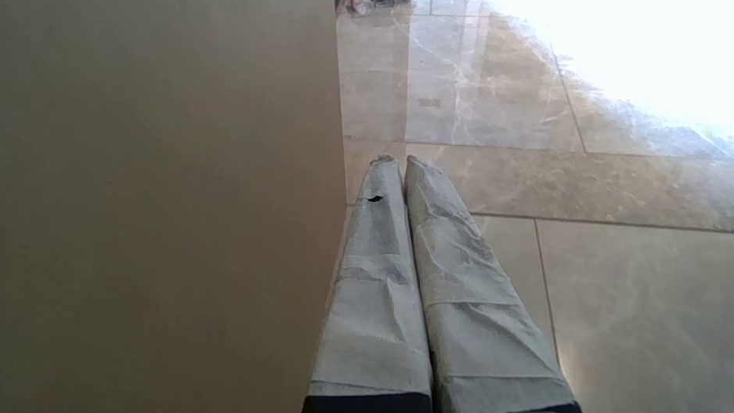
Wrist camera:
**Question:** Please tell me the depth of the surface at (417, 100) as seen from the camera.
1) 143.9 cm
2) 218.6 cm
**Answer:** 1) 143.9 cm

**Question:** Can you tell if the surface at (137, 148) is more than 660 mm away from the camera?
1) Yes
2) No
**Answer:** 2) No

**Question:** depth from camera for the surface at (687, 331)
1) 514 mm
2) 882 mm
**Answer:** 2) 882 mm

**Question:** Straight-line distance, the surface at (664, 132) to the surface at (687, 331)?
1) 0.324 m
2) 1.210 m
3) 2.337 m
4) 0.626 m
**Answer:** 4) 0.626 m

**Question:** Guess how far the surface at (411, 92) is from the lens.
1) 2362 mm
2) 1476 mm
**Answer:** 2) 1476 mm

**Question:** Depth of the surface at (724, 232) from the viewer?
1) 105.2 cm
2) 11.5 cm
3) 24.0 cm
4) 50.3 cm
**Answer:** 1) 105.2 cm

